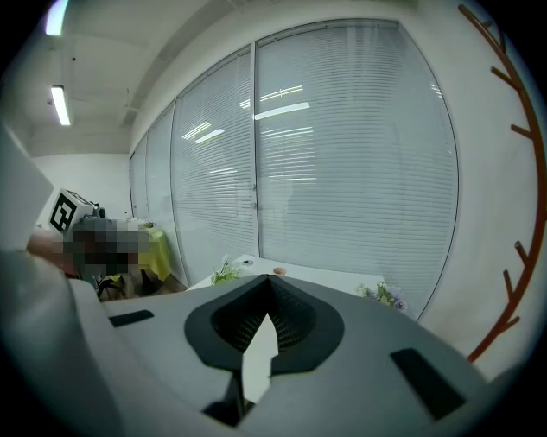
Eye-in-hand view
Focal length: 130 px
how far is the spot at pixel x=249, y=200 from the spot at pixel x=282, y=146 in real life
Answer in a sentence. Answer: The spot at pixel x=282, y=146 and the spot at pixel x=249, y=200 sit about 359 millimeters from each other.
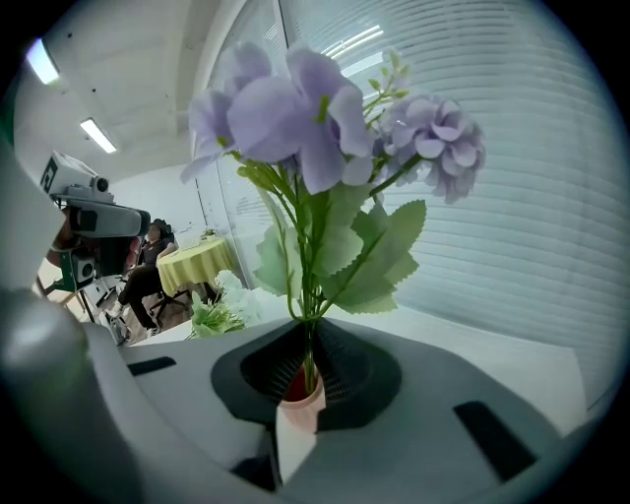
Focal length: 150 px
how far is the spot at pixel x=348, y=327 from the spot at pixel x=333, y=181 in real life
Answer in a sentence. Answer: The spot at pixel x=333, y=181 and the spot at pixel x=348, y=327 sit about 88 millimeters from each other.
